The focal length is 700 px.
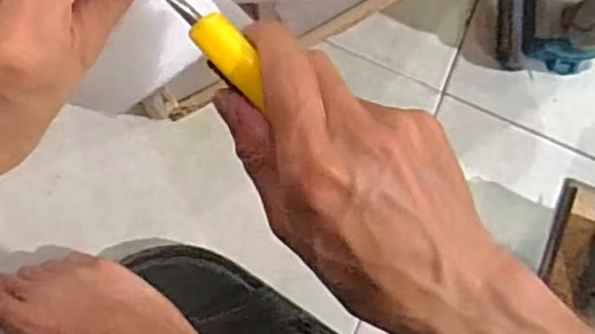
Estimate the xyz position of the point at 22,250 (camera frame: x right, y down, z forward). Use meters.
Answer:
(-0.217, 0.066, 0.537)

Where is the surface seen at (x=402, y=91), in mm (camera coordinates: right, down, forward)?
(90, -66, 613)

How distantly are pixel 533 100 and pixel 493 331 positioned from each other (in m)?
0.412

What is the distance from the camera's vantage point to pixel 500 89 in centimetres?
63.1

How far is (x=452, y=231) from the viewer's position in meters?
0.276

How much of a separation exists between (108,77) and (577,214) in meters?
0.462

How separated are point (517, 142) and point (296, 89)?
424mm

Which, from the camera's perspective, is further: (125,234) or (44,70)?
(125,234)

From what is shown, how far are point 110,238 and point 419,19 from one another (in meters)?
0.326

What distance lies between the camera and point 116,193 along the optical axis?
55.6 cm

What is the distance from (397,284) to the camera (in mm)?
266

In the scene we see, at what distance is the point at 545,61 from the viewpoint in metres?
0.600

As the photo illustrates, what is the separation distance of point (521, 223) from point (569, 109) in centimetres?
11.4

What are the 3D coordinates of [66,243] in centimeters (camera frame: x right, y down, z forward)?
(-18.3, 6.0, 54.5)

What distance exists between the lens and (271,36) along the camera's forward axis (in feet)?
0.890

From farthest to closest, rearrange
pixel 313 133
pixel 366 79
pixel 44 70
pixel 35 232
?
pixel 366 79
pixel 35 232
pixel 313 133
pixel 44 70

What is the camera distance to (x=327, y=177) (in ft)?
0.818

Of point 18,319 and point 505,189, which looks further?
point 505,189

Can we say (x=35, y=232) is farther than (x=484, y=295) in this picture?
Yes

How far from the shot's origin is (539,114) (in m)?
0.650

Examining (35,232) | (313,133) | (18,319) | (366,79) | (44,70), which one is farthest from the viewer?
(366,79)

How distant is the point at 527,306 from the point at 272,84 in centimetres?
13.0

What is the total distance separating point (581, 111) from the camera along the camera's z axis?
657 millimetres
